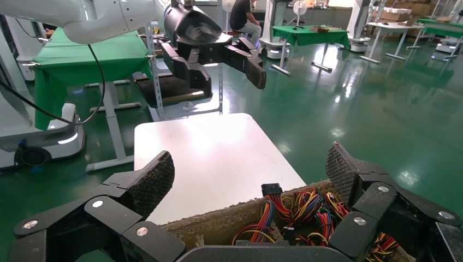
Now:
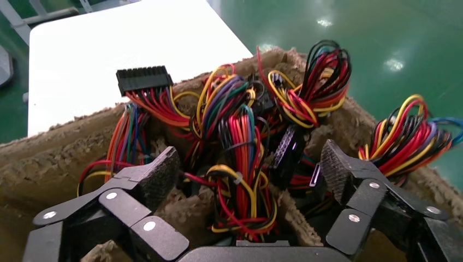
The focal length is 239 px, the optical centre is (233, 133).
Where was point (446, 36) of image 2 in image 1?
[446, 164]
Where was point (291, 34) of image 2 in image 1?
[311, 145]
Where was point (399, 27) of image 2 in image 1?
[404, 151]
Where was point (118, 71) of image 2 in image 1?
[262, 184]
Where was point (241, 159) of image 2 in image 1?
[324, 231]
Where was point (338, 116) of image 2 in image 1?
hidden
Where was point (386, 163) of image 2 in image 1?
[385, 242]
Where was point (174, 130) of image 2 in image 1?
[280, 215]
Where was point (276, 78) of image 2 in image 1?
[330, 196]
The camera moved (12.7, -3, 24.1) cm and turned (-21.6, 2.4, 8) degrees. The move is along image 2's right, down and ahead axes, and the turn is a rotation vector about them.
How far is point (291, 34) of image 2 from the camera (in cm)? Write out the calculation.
Match in image 1: (311, 145)
Lens distortion: small
Corrected for the turn = (311, 145) rotated by (21.6, -2.4, -8) degrees = (299, 42)
Shift in x = 299 − 291 = 8 px, too small to triangulate
Depth ≈ 172.5 cm
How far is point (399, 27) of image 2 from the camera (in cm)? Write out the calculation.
Match in image 1: (404, 151)
Lens distortion: small
Corrected for the turn = (404, 151) rotated by (21.6, -2.4, -8) degrees = (394, 35)
Shift in y = 35 − 27 = 8 px, too small to triangulate
Depth ≈ 171.4 cm
